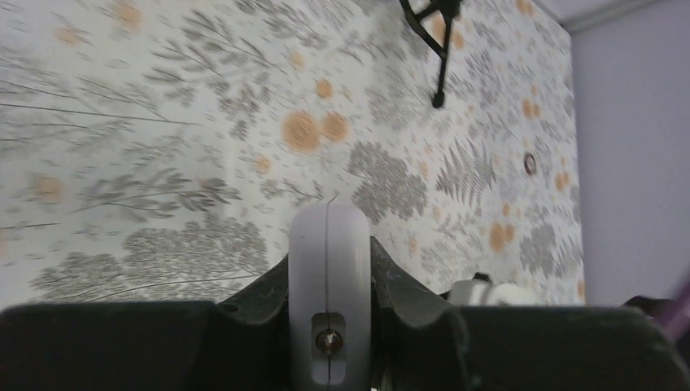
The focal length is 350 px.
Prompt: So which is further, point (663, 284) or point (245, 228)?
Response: point (663, 284)

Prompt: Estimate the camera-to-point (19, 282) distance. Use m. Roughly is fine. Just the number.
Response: 0.20

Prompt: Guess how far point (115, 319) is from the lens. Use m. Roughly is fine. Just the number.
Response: 0.03

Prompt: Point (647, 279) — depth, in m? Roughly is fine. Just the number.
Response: 0.69

